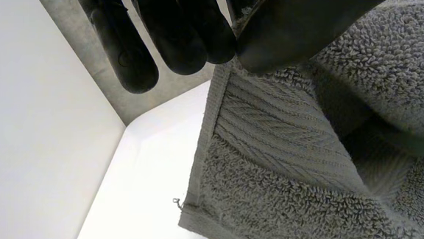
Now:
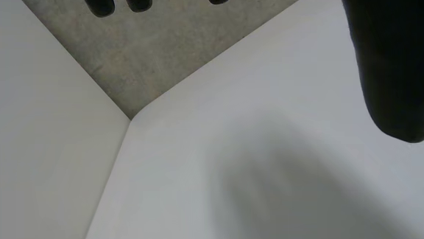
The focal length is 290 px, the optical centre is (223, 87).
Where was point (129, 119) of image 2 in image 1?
[125, 125]
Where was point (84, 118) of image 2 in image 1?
[83, 121]
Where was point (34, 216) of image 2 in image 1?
[30, 218]
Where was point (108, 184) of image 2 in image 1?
[100, 190]
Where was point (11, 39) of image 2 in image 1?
[24, 37]
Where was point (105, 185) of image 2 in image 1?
[97, 191]
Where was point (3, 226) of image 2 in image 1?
[1, 226]
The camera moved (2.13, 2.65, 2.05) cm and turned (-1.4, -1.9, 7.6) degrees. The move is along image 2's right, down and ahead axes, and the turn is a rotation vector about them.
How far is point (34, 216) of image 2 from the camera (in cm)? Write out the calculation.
Match in image 1: (30, 218)
Lens distortion: small
Without the rotation = (30, 218) rotated by (1.4, 1.9, -7.6) degrees = (63, 230)
Parallax in x = 63 - 34 = 29 px
Pixels from centre = 63 - 223 = -160 px
Depth = (focal length * move right - pixels from centre * move ahead) / parallax = (290 * 2.13 - (-160) * 2.05) / 29 = (617.7 - (-328)) / 29 = 945.7 / 29 = 32.6 cm
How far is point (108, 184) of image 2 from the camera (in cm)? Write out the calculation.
Match in image 1: (100, 190)
Lens distortion: small
Without the rotation = (100, 190) rotated by (1.4, 1.9, -7.6) degrees = (126, 195)
Parallax in x = 126 - 108 = 18 px
Pixels from centre = 126 - 223 = -97 px
Depth = (focal length * move right - pixels from centre * move ahead) / parallax = (290 * 2.13 - (-97) * 2.05) / 18 = (617.7 - (-198.85)) / 18 = 816.55 / 18 = 45.4 cm
